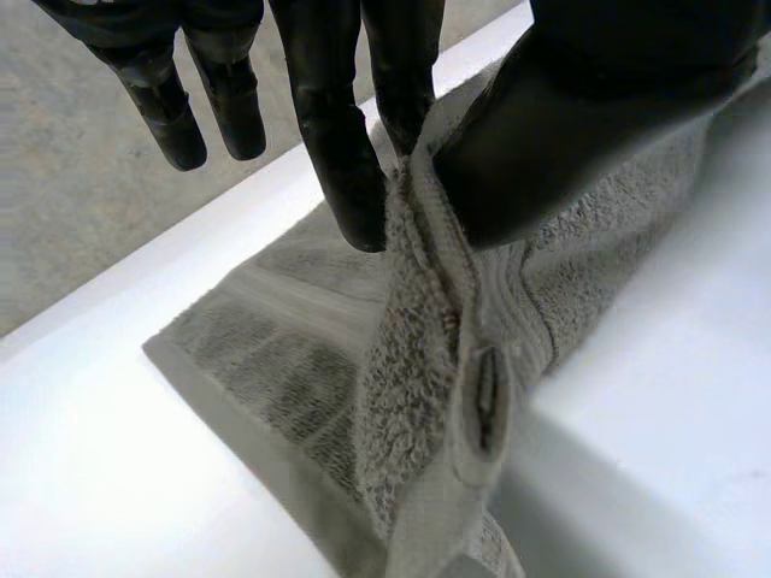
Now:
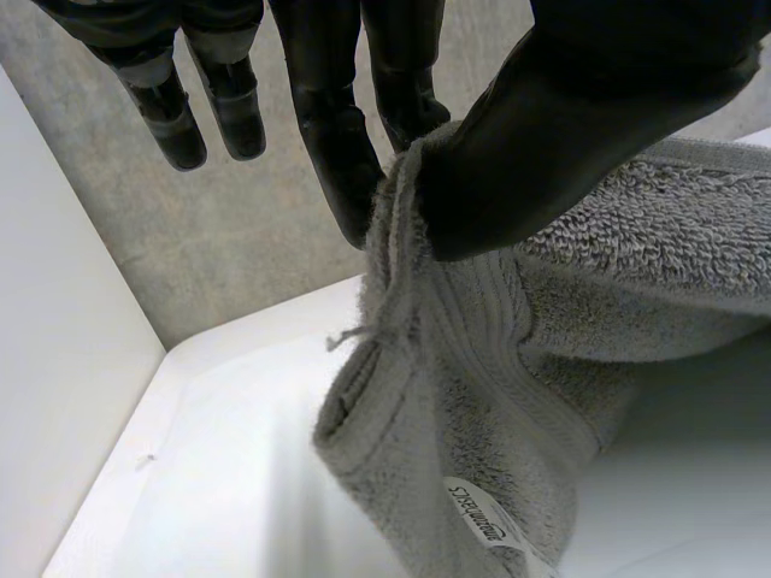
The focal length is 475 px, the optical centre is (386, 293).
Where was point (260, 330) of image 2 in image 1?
[52, 321]
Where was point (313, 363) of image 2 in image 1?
[99, 332]
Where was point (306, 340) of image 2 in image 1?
[95, 313]
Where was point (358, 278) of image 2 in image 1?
[159, 238]
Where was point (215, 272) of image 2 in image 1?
out of view
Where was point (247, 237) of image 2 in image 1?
[5, 223]
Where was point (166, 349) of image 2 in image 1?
out of view
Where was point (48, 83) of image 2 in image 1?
out of view
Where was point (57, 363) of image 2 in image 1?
out of view
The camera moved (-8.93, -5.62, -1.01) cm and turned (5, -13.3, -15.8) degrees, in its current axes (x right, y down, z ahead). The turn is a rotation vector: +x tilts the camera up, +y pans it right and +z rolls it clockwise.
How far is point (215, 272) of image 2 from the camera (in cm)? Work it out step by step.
Match in image 1: out of view, so can't triangulate
Depth: about 69.6 cm
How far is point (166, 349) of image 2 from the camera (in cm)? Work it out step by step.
Match in image 1: out of view, so can't triangulate
Depth: about 72.5 cm
